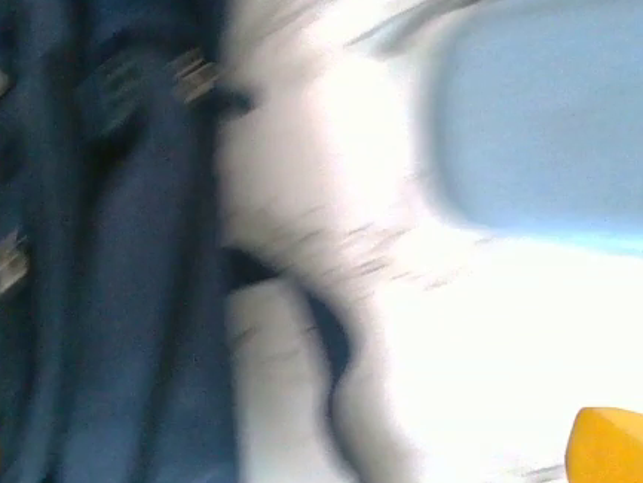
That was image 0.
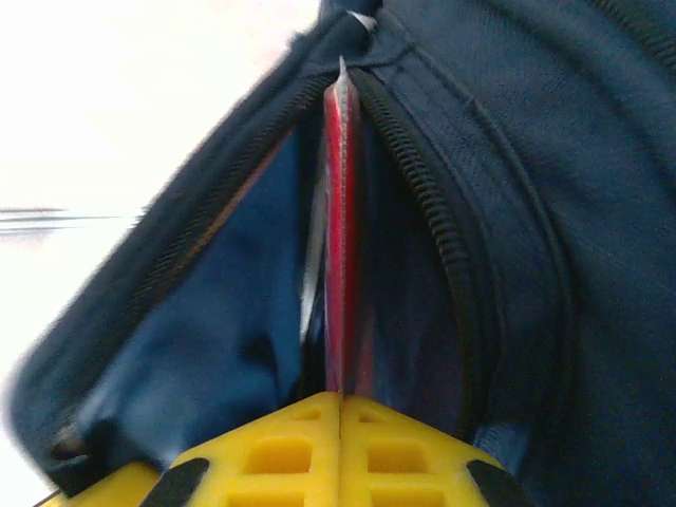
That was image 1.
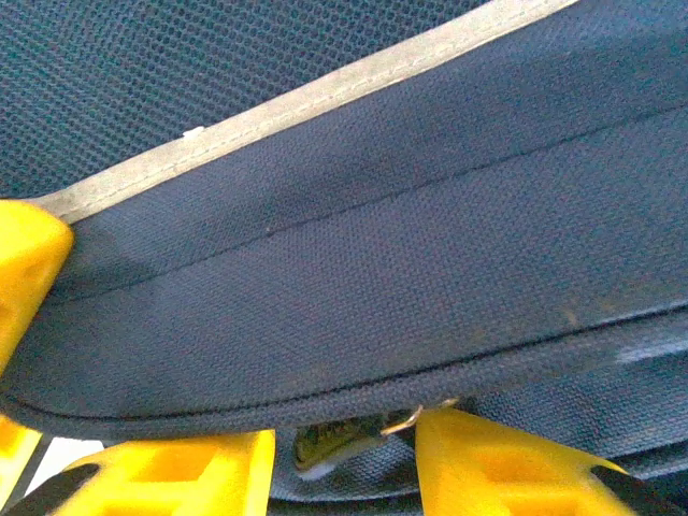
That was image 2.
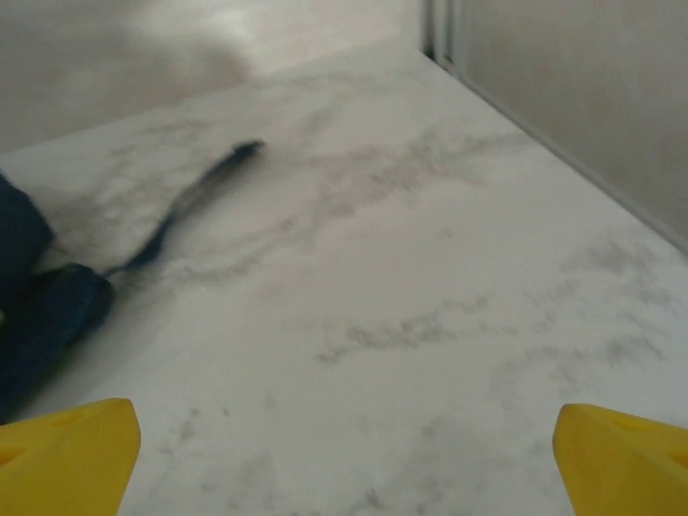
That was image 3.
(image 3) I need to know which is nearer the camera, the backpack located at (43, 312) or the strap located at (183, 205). The backpack.
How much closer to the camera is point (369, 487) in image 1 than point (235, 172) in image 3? 0.274m.
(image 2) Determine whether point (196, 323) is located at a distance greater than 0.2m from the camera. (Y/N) N.
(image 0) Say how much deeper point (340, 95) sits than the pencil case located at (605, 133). About 0.079m.
